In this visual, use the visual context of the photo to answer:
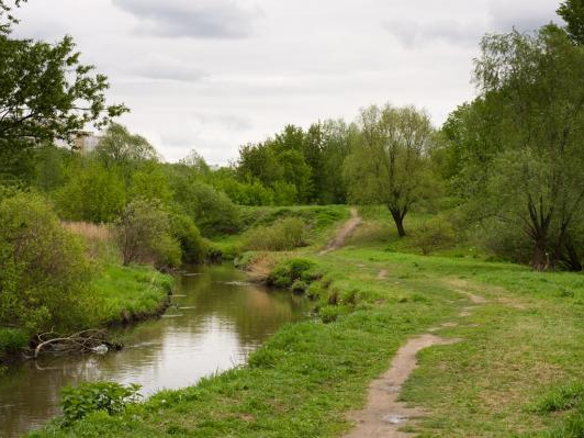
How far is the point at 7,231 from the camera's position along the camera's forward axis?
18.4 meters

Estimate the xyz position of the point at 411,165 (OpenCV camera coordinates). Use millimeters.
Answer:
(11936, -5390, 67843)

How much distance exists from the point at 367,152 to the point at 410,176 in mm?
5069

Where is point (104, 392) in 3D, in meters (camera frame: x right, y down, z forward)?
(-4.16, 3.85, 15.17)

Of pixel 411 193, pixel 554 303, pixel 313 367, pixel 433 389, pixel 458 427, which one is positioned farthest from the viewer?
pixel 411 193

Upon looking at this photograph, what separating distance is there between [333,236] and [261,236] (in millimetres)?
9106

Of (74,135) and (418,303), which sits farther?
(418,303)

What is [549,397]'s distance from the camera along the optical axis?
39.3ft

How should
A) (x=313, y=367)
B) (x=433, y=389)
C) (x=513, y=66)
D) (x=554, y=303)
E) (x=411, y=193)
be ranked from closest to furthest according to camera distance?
1. (x=433, y=389)
2. (x=313, y=367)
3. (x=554, y=303)
4. (x=513, y=66)
5. (x=411, y=193)

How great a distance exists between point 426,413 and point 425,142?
192 feet

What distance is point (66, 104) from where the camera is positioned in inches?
609

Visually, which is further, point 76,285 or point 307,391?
point 76,285

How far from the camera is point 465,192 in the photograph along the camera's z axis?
4326 centimetres

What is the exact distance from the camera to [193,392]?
48.2 feet

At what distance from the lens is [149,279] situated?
43497 millimetres

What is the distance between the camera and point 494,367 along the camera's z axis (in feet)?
52.5

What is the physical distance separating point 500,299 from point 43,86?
21245 mm

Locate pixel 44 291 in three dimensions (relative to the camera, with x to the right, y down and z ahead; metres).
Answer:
(-9.56, 2.80, 26.44)

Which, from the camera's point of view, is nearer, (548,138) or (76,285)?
(76,285)

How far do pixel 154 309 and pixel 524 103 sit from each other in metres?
24.8

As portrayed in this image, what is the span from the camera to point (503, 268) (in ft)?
142

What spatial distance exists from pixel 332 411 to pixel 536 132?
32194 mm

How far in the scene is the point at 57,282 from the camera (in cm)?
2730
